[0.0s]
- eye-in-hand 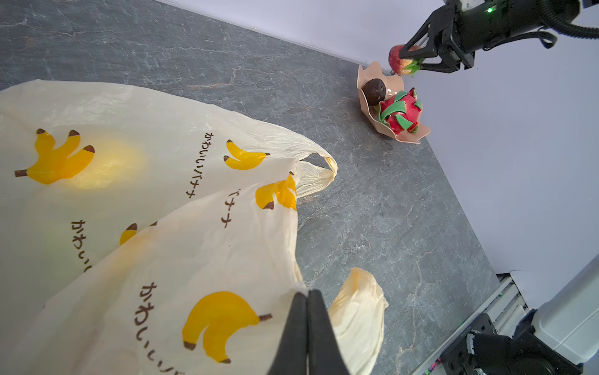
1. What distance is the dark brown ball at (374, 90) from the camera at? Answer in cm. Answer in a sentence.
Along the camera's viewing axis, the dark brown ball at (374, 90) is 54.3 cm out.
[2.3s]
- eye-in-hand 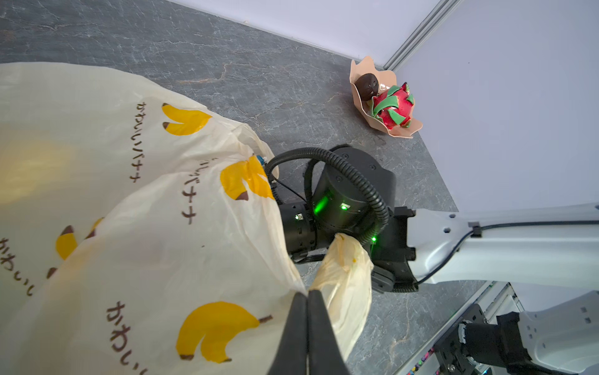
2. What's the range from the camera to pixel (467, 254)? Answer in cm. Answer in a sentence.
From where the picture was taken, pixel (467, 254) is about 19.0 cm away.
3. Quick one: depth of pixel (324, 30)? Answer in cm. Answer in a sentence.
The camera depth at pixel (324, 30) is 61.2 cm.
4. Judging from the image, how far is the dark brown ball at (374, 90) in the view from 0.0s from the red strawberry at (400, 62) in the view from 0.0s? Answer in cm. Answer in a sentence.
The Euclidean distance from the dark brown ball at (374, 90) in the view from 0.0s to the red strawberry at (400, 62) in the view from 0.0s measures 14.0 cm.
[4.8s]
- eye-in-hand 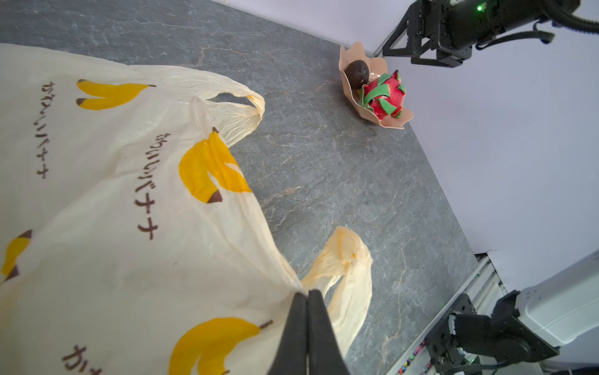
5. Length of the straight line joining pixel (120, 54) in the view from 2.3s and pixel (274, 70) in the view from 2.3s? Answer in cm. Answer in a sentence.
The Euclidean distance from pixel (120, 54) in the view from 2.3s to pixel (274, 70) in the view from 2.3s measures 27.5 cm.
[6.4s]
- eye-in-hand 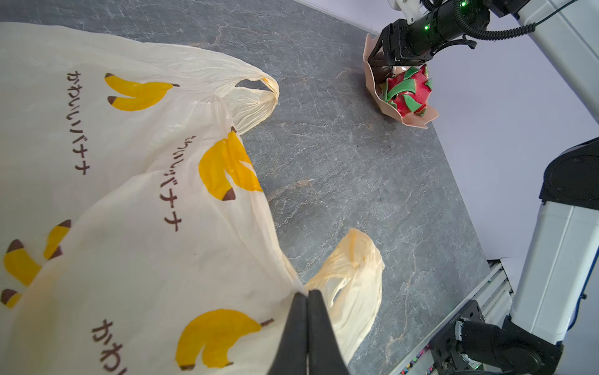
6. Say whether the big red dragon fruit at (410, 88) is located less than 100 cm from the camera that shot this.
Yes
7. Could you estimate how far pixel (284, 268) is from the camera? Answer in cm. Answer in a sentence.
Looking through the camera, pixel (284, 268) is about 9.8 cm away.
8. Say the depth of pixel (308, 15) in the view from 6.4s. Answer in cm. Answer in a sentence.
The picture puts pixel (308, 15) in the view from 6.4s at a depth of 50.0 cm.
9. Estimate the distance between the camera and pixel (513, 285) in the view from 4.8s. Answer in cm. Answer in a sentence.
Seen from the camera, pixel (513, 285) in the view from 4.8s lies at a depth of 60.1 cm.
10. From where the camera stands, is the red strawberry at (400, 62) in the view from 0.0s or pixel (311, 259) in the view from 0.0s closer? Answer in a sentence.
Measured from the camera, the closer of the red strawberry at (400, 62) in the view from 0.0s and pixel (311, 259) in the view from 0.0s is pixel (311, 259) in the view from 0.0s.
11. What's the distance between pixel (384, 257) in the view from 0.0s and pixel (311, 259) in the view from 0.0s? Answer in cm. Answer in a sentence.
distance from pixel (384, 257) in the view from 0.0s to pixel (311, 259) in the view from 0.0s is roughly 16.5 cm
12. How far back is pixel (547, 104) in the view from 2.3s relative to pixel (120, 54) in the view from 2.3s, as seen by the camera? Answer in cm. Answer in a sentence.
Measured from the camera, pixel (547, 104) in the view from 2.3s sits behind pixel (120, 54) in the view from 2.3s by 18.7 cm.
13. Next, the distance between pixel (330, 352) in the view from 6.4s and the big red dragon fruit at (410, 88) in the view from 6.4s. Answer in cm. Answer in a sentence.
The Euclidean distance from pixel (330, 352) in the view from 6.4s to the big red dragon fruit at (410, 88) in the view from 6.4s measures 51.0 cm.
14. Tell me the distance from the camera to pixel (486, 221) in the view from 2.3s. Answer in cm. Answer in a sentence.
Pixel (486, 221) in the view from 2.3s sits 19.1 cm from the camera.
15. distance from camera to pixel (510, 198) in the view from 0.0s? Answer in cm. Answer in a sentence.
Judging by eye, pixel (510, 198) in the view from 0.0s is 58.0 cm from the camera.
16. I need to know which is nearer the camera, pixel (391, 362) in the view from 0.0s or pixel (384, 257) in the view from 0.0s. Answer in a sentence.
For pixel (391, 362) in the view from 0.0s versus pixel (384, 257) in the view from 0.0s, closer to the camera is pixel (391, 362) in the view from 0.0s.
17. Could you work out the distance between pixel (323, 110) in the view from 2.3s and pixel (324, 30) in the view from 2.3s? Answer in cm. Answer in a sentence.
The direct distance between pixel (323, 110) in the view from 2.3s and pixel (324, 30) in the view from 2.3s works out to 26.9 cm.
